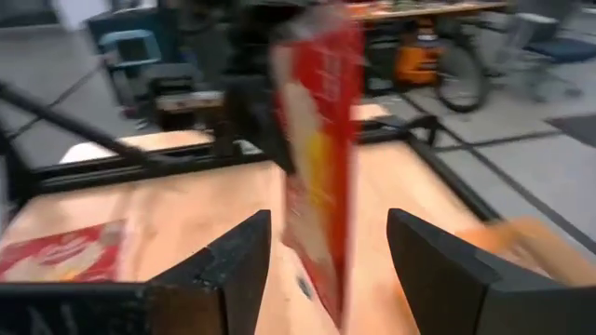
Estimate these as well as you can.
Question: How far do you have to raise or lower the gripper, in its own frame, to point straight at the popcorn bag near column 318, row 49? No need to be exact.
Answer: up 0.06 meters

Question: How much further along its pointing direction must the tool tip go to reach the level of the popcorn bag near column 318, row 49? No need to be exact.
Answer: 0.06 meters

